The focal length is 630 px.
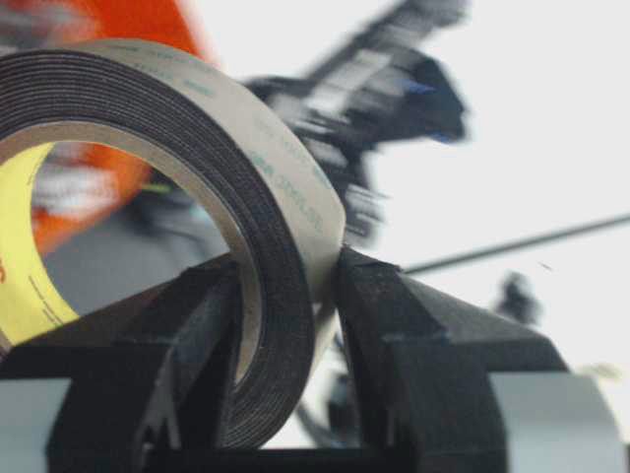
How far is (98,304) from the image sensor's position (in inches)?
25.87

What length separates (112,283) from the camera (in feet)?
2.227

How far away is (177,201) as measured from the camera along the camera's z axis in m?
0.760

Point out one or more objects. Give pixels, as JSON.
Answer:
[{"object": "foam", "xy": [197, 197]}]

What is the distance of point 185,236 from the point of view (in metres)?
0.775

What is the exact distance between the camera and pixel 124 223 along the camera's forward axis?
71.4 cm
